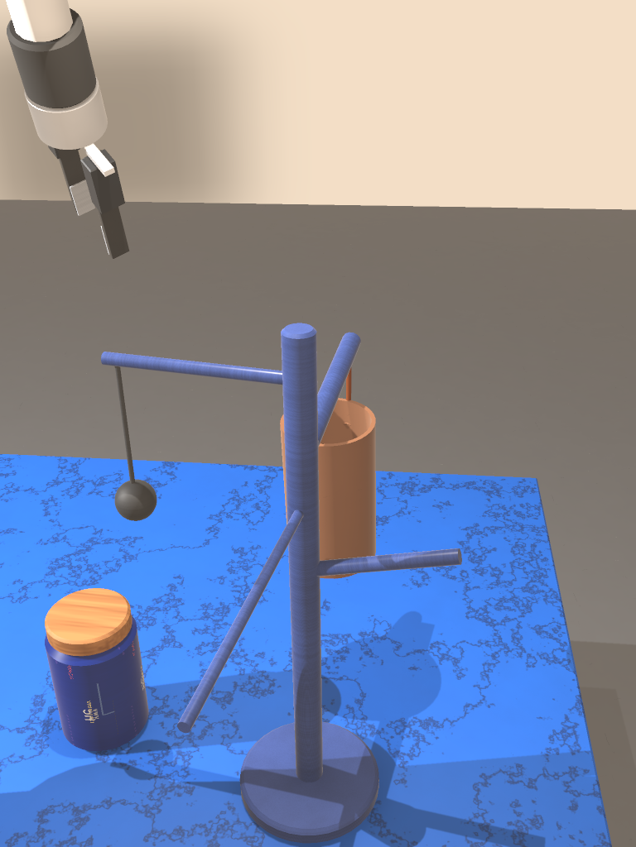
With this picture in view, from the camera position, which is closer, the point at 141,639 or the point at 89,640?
the point at 89,640

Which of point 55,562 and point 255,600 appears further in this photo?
point 55,562

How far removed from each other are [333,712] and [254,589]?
301 mm

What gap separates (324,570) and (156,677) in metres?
0.277

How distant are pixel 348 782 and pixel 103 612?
21.7 cm

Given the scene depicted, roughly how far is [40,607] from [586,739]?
1.634 ft

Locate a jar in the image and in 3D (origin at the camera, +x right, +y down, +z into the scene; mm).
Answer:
[96,669], at (-160, 178, 646)

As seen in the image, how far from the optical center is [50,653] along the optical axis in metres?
0.653

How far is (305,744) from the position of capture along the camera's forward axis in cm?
62.8

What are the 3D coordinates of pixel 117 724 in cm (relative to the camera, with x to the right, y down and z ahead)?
(-15.2, 22.9, 67.8)

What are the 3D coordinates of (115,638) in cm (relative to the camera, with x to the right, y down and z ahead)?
(-14.7, 15.6, 64.8)

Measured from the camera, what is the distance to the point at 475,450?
2403 mm

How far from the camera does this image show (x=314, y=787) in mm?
643

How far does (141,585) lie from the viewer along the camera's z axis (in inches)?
34.22

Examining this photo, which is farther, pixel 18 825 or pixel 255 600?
pixel 18 825

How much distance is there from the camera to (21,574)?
886 mm

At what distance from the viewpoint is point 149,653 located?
786 millimetres

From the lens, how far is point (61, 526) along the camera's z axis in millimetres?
958
